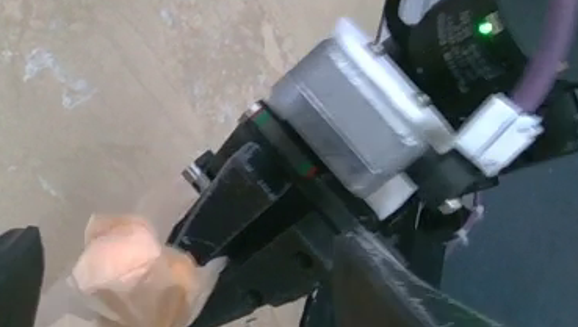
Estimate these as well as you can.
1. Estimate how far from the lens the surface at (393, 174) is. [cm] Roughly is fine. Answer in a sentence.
From the lens, the surface at (393, 174) is about 19 centimeters away.
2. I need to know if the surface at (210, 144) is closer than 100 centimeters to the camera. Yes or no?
yes
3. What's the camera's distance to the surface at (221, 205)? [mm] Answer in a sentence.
The camera sees the surface at (221, 205) at a depth of 247 millimeters.
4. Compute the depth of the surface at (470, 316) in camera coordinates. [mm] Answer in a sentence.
Looking through the camera, the surface at (470, 316) is about 103 millimeters away.
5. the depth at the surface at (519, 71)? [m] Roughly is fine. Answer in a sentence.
The surface at (519, 71) sits 0.24 meters from the camera.
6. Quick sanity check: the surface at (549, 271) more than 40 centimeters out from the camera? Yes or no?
yes
